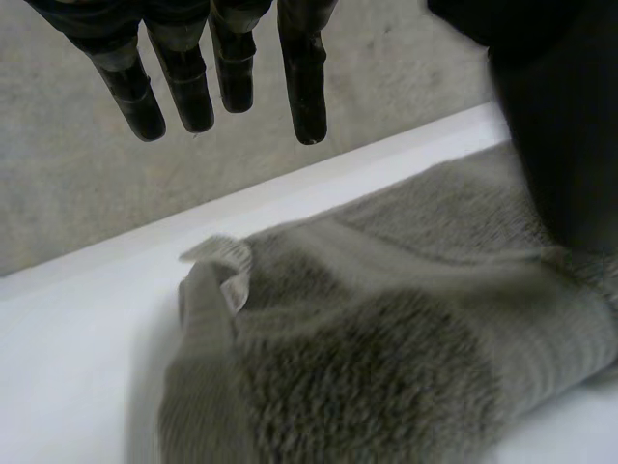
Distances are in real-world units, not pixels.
distance from the point at (265, 24) to the point at (58, 81) is roughly 28 centimetres
The distance from the camera to the point at (5, 234) is 48 centimetres.
In the comparison between the point at (58, 81) and the point at (265, 24), the closer to the camera is the point at (58, 81).
The camera's distance to the point at (271, 74) comes out to 56 centimetres.
In this image, the depth of the point at (55, 162) is roughly 49 centimetres.
